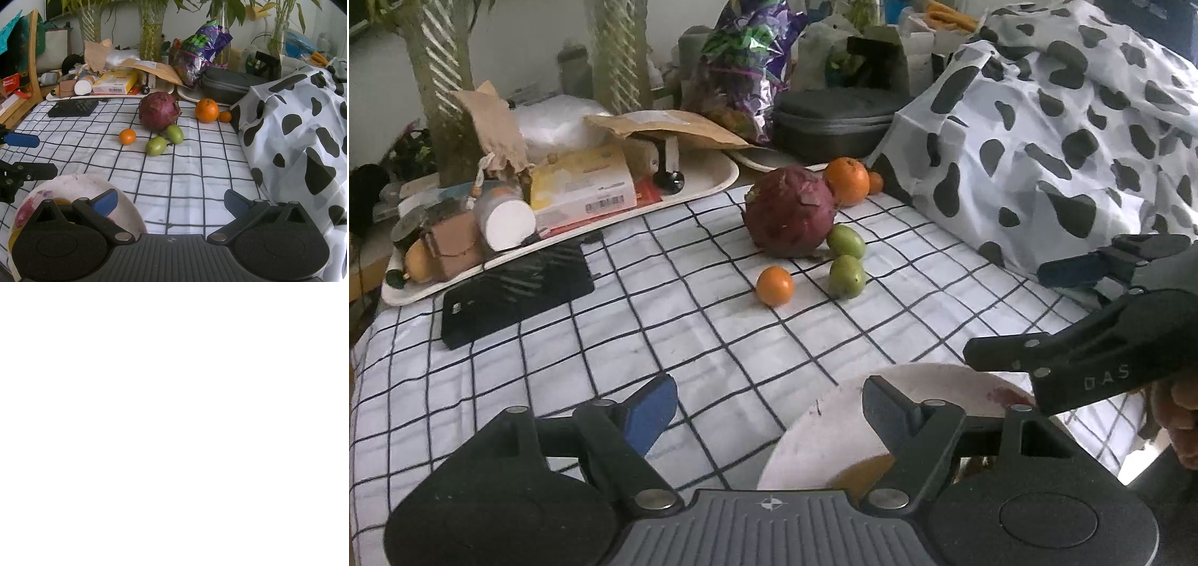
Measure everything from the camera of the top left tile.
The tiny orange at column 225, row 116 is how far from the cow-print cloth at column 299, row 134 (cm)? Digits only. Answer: 16.9
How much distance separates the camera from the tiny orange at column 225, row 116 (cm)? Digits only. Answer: 34.3
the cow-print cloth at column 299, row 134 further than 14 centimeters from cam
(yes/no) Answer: Yes.
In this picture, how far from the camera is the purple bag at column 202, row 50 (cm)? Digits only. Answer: 37.1
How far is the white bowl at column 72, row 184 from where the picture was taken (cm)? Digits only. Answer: 19.3
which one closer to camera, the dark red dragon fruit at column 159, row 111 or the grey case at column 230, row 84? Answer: dark red dragon fruit
